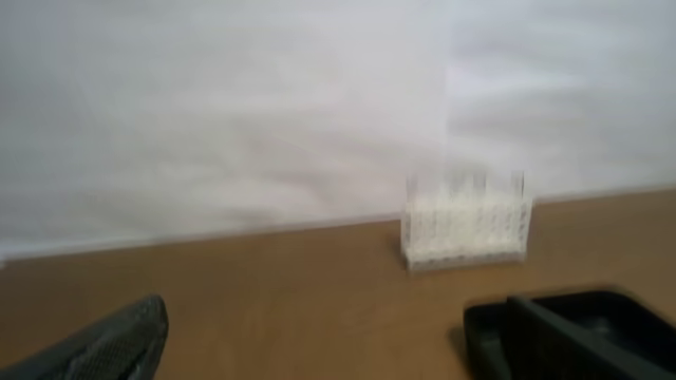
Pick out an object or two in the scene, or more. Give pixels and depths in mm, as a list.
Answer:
- tray (624, 326): 355 mm
- rack (464, 221): 474 mm

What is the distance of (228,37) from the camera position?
533mm

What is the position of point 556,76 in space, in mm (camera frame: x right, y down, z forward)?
(409, -209, 619)

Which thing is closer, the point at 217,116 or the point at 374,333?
the point at 374,333

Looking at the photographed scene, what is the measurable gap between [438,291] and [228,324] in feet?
0.891

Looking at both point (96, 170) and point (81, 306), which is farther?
point (96, 170)

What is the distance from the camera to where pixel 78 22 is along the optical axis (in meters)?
0.502

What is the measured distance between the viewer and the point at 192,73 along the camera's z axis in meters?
0.543

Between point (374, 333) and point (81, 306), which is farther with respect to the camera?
point (81, 306)

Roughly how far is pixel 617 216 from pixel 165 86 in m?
0.815

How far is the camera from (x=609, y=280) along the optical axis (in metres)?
0.447

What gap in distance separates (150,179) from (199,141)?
111 mm

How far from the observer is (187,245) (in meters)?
0.614

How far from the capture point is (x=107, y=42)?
515 millimetres

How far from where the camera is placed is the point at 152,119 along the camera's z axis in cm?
55.9

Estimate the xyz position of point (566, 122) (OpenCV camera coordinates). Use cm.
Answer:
(45.2, -13.1, 65.3)

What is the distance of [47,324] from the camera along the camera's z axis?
1.424 ft

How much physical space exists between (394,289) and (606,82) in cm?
57.3
